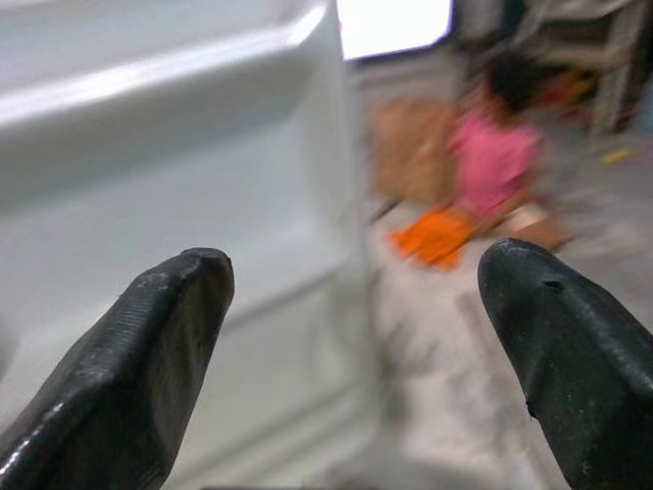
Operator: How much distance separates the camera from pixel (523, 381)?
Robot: ~8.3 centimetres
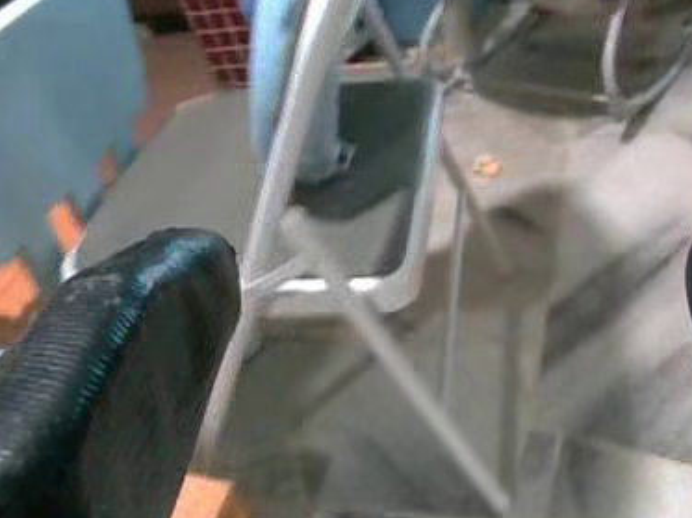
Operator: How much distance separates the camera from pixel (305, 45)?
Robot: ~50.4 centimetres
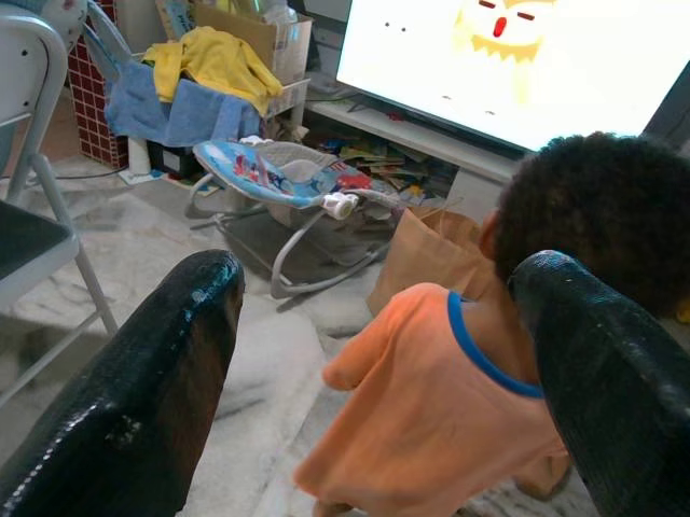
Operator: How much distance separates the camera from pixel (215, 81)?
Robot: ~126.9 centimetres
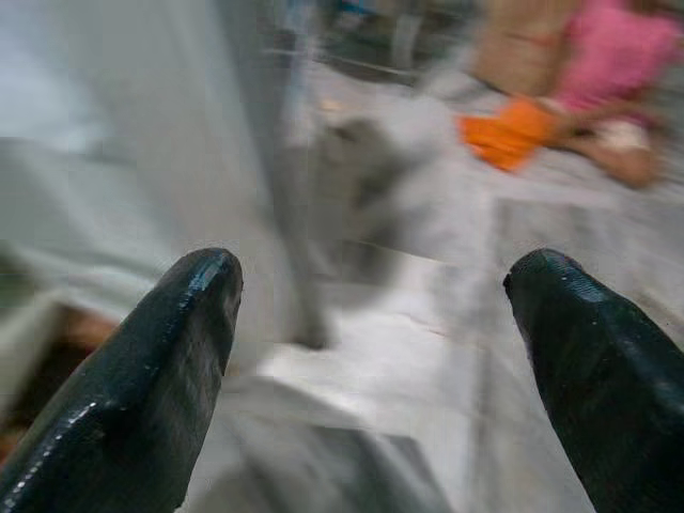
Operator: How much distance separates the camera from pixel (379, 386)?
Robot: ~84.6 centimetres
